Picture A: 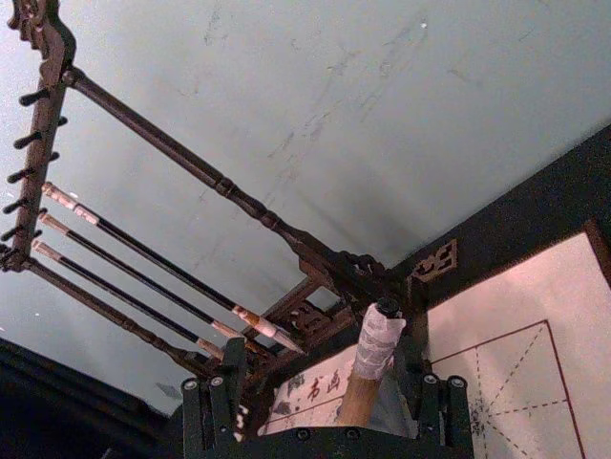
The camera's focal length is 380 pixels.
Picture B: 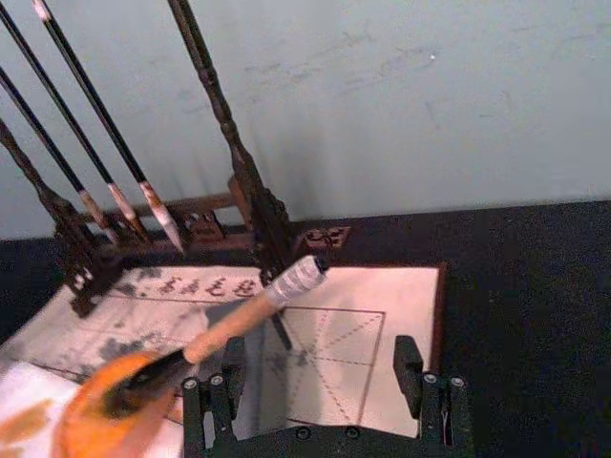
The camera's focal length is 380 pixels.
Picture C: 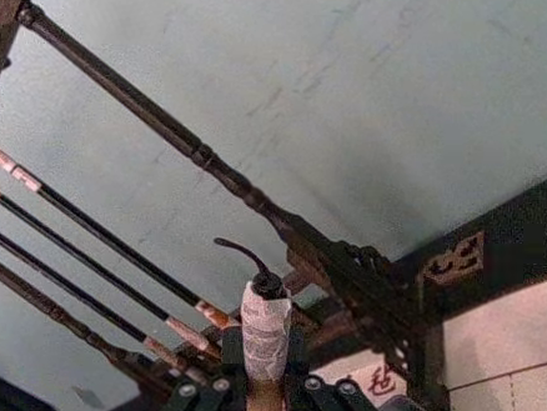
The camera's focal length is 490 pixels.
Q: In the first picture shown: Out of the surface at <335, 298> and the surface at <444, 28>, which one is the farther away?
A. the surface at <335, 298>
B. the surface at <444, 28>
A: A
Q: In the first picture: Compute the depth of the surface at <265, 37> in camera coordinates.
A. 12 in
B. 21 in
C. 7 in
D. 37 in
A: A
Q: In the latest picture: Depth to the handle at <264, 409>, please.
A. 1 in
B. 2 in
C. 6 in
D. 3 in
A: C
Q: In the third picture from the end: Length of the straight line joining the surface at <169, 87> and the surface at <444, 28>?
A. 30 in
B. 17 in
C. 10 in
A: C
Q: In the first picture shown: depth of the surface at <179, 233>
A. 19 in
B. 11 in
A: A
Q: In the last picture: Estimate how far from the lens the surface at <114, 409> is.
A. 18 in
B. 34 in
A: B
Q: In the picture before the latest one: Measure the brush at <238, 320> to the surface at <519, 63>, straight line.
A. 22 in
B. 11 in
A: B
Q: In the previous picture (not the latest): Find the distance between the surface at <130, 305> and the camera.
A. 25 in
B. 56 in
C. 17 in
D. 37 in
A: C
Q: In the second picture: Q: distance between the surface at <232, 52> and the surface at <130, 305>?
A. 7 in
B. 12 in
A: B
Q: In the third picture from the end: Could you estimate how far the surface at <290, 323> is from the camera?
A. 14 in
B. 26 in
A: A
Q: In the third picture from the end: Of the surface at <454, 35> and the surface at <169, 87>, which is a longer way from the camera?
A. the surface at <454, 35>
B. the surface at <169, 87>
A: B
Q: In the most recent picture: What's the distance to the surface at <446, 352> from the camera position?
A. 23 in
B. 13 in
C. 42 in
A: B
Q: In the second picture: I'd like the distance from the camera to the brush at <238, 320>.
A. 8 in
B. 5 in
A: A
